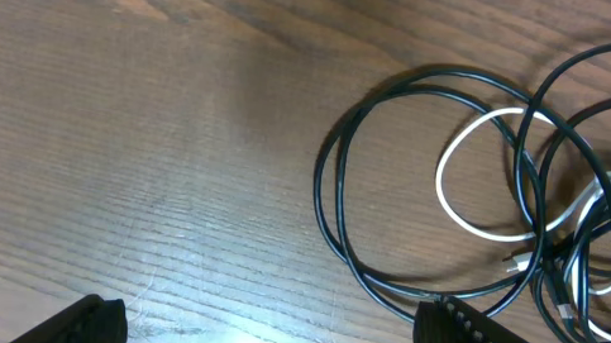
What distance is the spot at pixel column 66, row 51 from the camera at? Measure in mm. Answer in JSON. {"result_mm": 235}
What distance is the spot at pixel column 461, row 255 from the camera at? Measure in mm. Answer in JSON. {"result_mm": 269}
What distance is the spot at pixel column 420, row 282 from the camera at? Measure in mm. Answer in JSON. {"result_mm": 267}
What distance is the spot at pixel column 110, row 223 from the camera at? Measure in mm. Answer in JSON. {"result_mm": 243}
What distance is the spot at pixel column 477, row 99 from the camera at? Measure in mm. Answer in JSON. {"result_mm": 265}
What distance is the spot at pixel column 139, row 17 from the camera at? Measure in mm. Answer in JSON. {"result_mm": 239}
